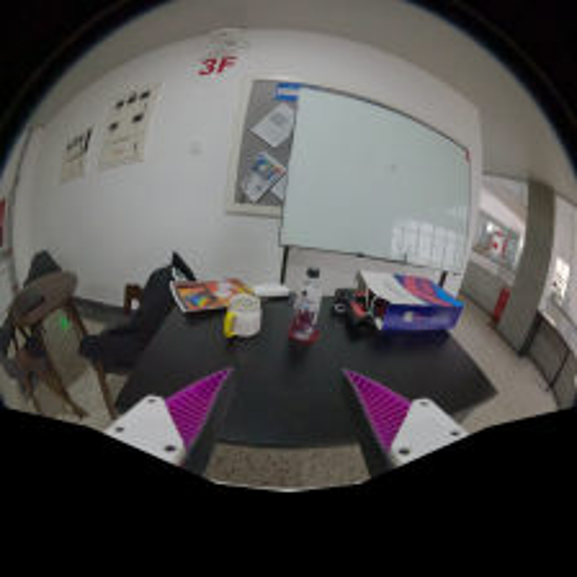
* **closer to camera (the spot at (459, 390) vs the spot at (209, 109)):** the spot at (459, 390)
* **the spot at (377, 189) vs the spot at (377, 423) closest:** the spot at (377, 423)
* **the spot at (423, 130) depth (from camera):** 35 inches
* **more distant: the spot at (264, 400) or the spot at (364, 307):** the spot at (364, 307)
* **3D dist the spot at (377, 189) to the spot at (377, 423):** 46 inches
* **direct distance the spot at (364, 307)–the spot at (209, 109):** 61 inches
